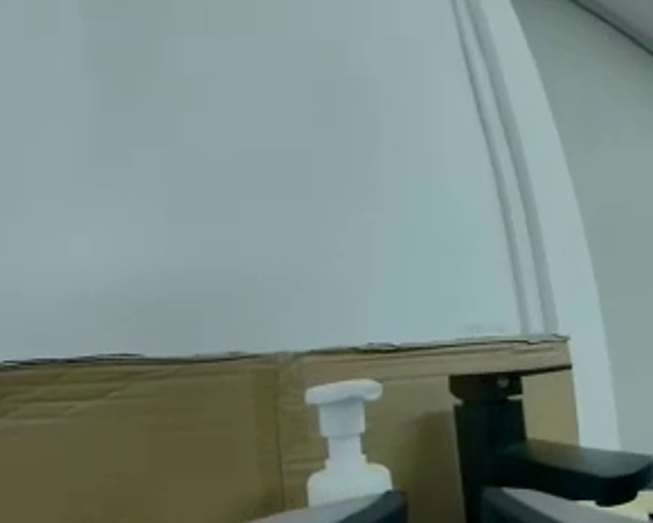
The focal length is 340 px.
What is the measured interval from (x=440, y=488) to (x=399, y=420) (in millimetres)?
72

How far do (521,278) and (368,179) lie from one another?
0.22 metres

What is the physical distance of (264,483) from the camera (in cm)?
23.7

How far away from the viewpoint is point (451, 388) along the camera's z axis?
0.758ft

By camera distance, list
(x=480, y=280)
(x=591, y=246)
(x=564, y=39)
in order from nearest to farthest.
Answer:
(x=480, y=280)
(x=591, y=246)
(x=564, y=39)

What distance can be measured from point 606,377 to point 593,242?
0.52m

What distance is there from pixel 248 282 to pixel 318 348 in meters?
0.09

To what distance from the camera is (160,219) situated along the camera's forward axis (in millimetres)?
345

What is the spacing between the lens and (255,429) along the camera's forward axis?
25.3cm

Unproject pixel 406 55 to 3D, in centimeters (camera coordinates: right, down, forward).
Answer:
(10.0, -31.6, 48.8)

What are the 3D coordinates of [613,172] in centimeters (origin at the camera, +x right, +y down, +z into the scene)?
(82.3, -31.6, 78.4)

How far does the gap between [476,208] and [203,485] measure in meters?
0.40

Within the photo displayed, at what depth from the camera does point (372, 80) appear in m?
0.45

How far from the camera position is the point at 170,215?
34.8 centimetres

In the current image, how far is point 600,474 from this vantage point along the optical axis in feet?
0.32

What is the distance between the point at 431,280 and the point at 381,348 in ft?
0.36

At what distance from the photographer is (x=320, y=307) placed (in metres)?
0.33

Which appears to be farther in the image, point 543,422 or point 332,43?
point 332,43

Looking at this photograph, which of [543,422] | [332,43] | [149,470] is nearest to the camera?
[149,470]

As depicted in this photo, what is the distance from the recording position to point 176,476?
0.771ft

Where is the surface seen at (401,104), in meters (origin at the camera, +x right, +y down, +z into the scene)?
(0.090, -0.213, 0.445)

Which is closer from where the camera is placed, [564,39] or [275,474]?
[275,474]

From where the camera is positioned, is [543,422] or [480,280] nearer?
[543,422]
